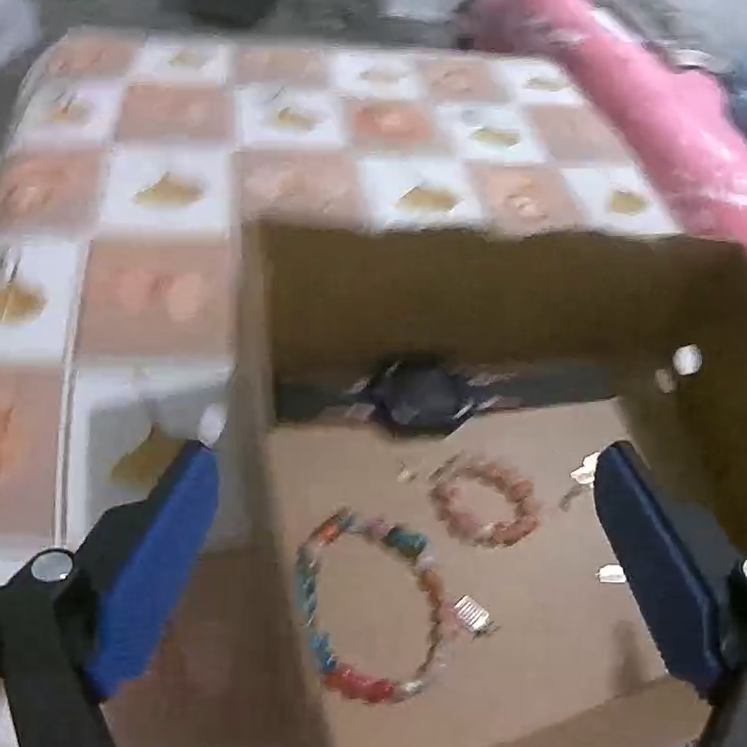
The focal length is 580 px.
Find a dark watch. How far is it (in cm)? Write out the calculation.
Position in the image: (411, 395)
Edges: (445, 363), (445, 435)
Apparent span = 435 − 363 = 72 px
Physical span ≈ 4.0 cm
Depth = focal length × physical span ÷ apparent span = 580 × 4.0 ÷ 72 = 32.2 cm
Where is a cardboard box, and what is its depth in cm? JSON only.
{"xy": [558, 706], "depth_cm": 22.4}
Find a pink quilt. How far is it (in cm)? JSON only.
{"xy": [699, 162], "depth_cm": 56.5}
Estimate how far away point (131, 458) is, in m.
0.255
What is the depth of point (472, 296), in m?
0.293
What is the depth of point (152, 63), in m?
0.481
